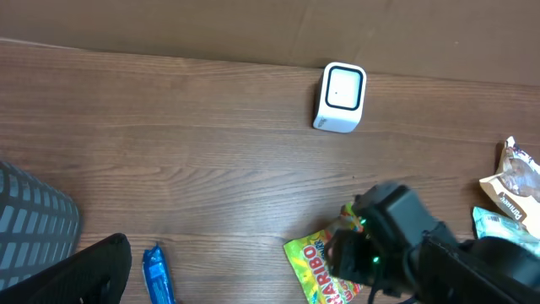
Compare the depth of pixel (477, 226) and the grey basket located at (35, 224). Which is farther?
Pixel (477, 226)
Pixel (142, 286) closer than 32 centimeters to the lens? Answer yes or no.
No
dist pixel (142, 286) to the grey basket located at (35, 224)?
20.6 centimeters
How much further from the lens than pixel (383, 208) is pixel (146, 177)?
24.9 centimeters
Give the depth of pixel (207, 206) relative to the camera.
51.5 centimeters
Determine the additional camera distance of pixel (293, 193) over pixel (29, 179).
21.3 centimeters
